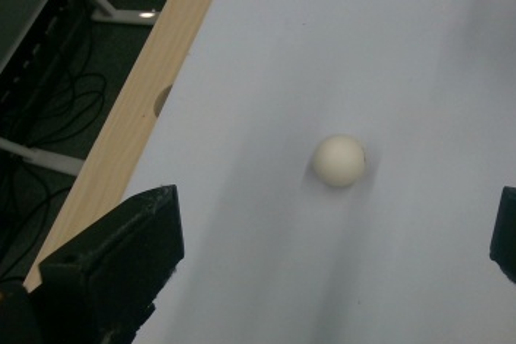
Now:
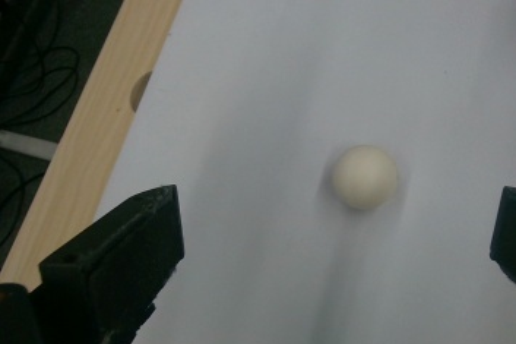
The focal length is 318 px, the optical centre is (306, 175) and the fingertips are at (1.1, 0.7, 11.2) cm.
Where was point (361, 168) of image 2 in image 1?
[335, 151]
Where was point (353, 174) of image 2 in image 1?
[328, 157]
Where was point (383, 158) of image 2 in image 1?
[354, 145]
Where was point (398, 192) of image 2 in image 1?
[366, 172]
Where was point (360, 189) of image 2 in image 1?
[334, 168]
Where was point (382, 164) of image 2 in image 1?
[353, 150]
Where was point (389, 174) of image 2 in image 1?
[359, 158]
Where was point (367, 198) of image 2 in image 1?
[340, 175]
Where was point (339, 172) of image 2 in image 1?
[319, 157]
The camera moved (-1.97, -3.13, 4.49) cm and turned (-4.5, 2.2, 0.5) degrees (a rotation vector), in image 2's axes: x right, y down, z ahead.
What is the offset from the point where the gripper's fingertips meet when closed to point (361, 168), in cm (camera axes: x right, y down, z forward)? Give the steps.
Same point in image 1: (335, 151)
Lens distortion: small
Corrected for the turn = (335, 151) rotated by (4.5, -2.2, -0.5) degrees = (323, 126)
Disparity in y = 126 - 168 = -42 px
Pixels from centre = 126 - 175 = -49 px
Depth = (focal length * move down - pixels from centre * move ahead) / disparity = (318 * (-3.13) - (-49) * 4.49) / (-42) = (-995.34 - (-220.01)) / (-42) = -775.33 / (-42) = 18.5 cm
Right of the camera = (x - centre x) * depth / focal length = (361 - 306) * 18.5 / 318 = 3.2 cm
Down from the camera = (y - centre y) * depth / focal length = (168 - 175) * 18.5 / 318 = -0.4 cm
Offset = (right, down, depth) - fingertips = (3.2, -0.4, 18.5) - (1.1, 0.7, 11.2) = (2.1, -1.1, 7.3) cm
Would closing now pinch that exact spot? no
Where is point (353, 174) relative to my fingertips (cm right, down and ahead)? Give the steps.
Same point in image 1: (328, 157)
Lens distortion: small
Corrected for the turn = (328, 157) rotated by (4.5, -2.2, -0.5) degrees = (316, 132)
Disparity in y = 132 - 174 = -42 px
Pixels from centre = 132 - 175 = -43 px
Depth = (focal length * move down - pixels from centre * move ahead) / disparity = (318 * (-3.13) - (-43) * 4.49) / (-42) = (-995.34 - (-193.07)) / (-42) = -802.27 / (-42) = 19.1 cm
Right of the camera = (x - centre x) * depth / focal length = (353 - 306) * 19.1 / 318 = 2.8 cm
Down from the camera = (y - centre y) * depth / focal length = (174 - 175) * 19.1 / 318 = -0.1 cm
Offset = (right, down, depth) - fingertips = (2.8, -0.1, 19.1) - (1.1, 0.7, 11.2) = (1.7, -0.8, 7.9) cm
Would closing now pinch that exact spot? no
